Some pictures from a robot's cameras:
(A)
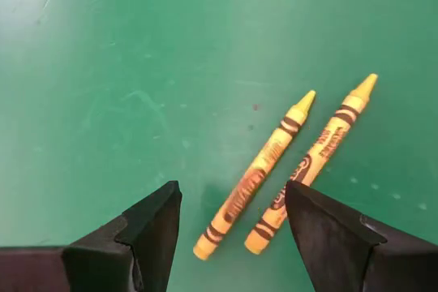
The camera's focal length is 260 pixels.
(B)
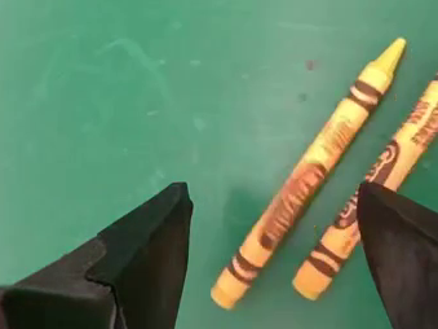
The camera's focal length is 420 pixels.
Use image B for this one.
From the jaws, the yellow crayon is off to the right as seen in the photo.
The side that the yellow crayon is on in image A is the right.
